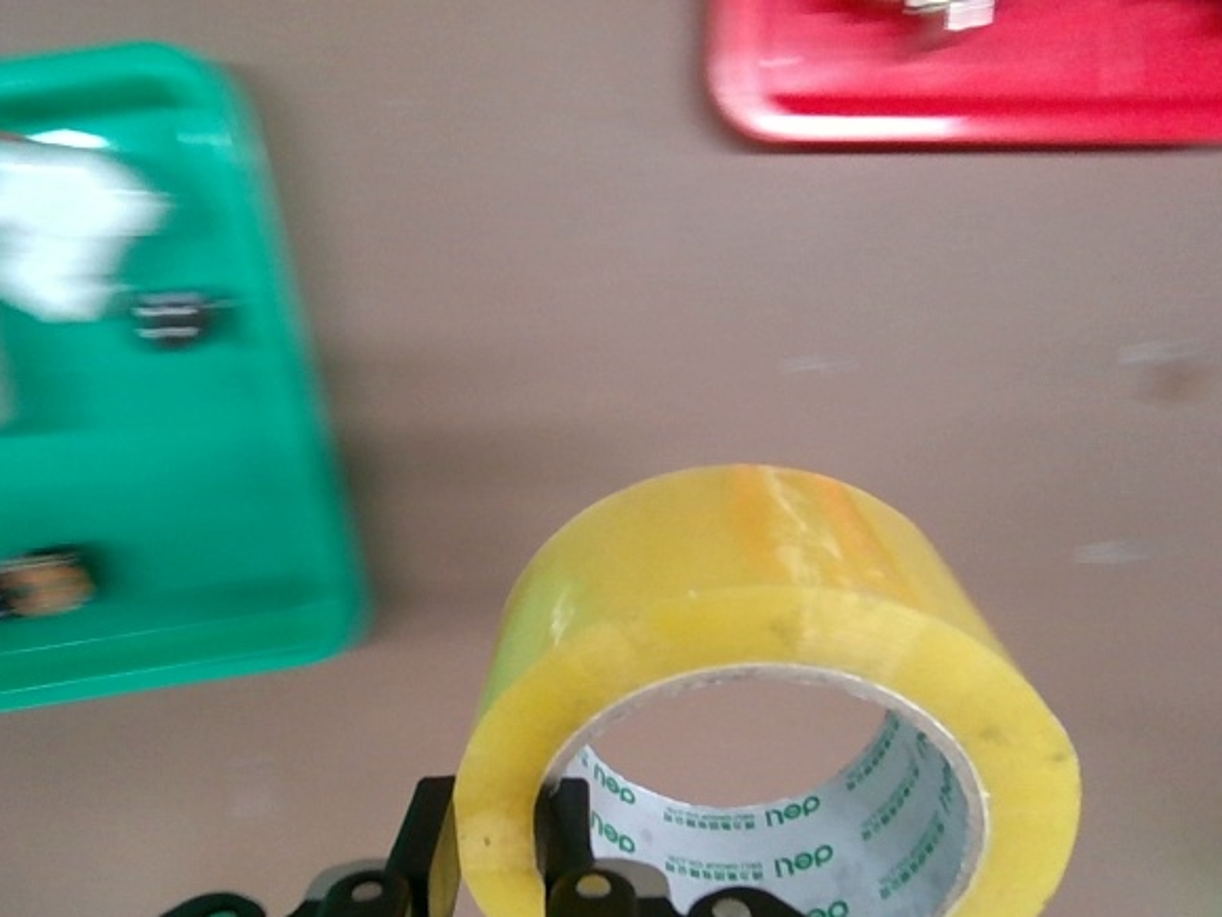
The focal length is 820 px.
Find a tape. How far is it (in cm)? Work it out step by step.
Pixel: (713, 574)
Opposite edges: (483, 704), (1071, 745)
Apparent size = sqrt((1071 - 483)^2 + (745 - 704)^2) = 589 px
True size ≈ 9.2 cm
Distance from the camera = focal length * true size / apparent size = 820 * 9.2 / 589 = 12.8 cm
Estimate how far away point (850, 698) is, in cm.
55.0
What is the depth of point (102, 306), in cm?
43.3
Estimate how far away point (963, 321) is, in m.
0.467
